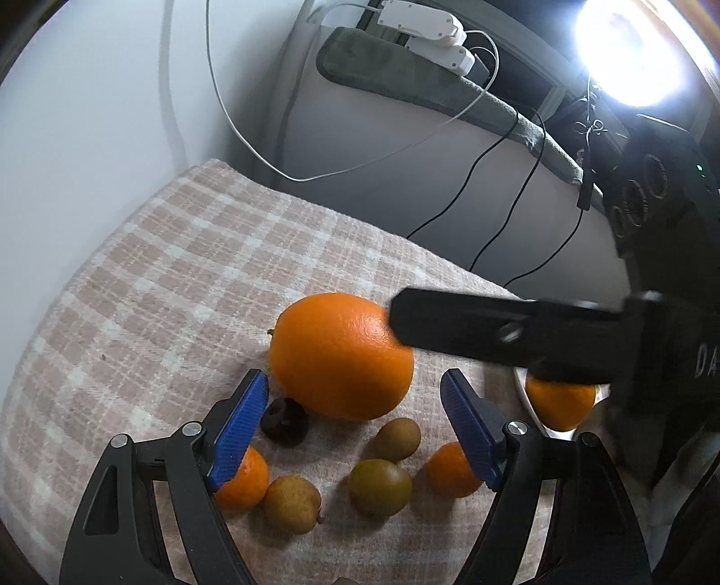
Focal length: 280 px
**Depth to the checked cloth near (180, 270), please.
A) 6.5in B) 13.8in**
A) 6.5in

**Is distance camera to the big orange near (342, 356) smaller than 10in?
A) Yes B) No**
A) Yes

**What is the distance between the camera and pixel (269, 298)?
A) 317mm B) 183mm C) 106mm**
B) 183mm

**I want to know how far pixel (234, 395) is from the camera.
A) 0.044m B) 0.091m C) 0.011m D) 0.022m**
B) 0.091m

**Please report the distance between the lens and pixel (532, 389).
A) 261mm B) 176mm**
B) 176mm

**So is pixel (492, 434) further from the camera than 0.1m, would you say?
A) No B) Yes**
A) No

